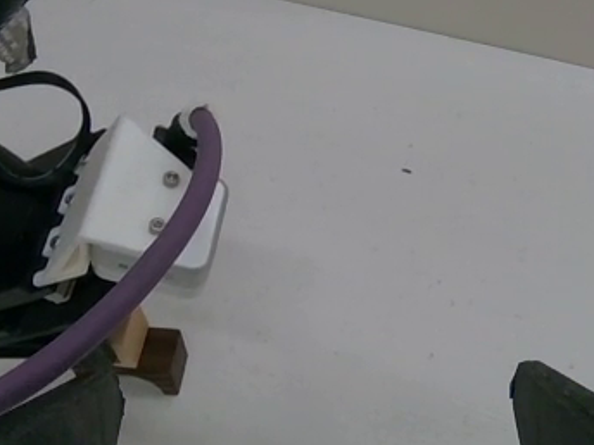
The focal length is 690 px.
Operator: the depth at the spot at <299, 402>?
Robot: About 39.6 centimetres
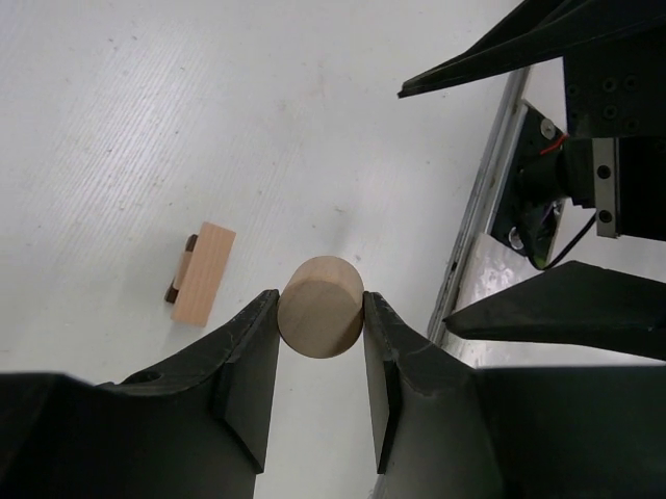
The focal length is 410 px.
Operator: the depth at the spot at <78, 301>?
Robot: About 32.4 centimetres
